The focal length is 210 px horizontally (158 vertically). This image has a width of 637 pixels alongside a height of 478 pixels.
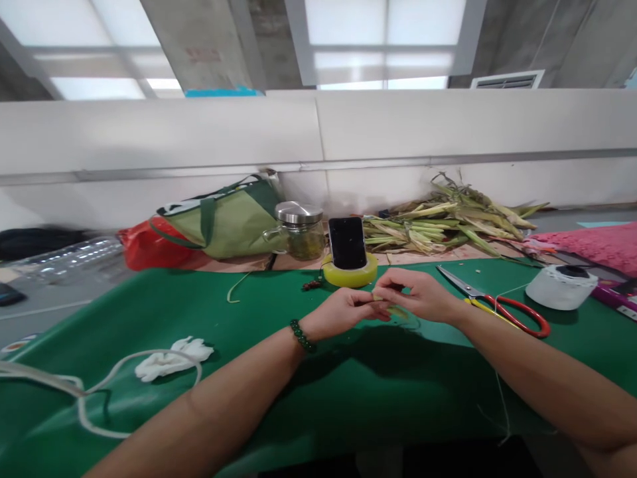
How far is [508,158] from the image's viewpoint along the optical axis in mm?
593

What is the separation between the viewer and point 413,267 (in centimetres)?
46.1

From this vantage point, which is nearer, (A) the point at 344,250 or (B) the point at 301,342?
(B) the point at 301,342

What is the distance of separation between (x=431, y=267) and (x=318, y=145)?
1.838 ft

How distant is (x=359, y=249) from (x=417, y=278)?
201 mm

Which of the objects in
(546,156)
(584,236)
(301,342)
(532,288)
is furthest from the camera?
(546,156)

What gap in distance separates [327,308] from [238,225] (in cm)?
36.5

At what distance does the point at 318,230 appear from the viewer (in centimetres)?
51.6

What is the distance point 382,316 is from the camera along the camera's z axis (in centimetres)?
29.4

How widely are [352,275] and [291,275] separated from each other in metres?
0.149

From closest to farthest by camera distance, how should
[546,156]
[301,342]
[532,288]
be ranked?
[301,342] < [532,288] < [546,156]

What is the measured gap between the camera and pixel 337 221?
1.462 feet

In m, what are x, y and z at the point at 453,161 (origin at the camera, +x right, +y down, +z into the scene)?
(0.436, -0.332, 0.608)

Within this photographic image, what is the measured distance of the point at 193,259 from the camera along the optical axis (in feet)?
2.137

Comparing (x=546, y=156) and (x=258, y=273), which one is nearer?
(x=258, y=273)

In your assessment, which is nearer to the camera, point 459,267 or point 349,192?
point 459,267

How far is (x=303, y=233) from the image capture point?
0.515m

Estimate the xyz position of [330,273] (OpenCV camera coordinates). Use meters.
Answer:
(0.028, 0.101, 0.449)

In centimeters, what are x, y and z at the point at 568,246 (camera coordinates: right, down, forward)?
(64.9, 2.6, 43.8)

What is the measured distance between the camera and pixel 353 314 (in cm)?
25.4

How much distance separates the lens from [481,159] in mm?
601

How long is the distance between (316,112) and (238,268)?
587 millimetres

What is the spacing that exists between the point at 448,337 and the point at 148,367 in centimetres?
42.5
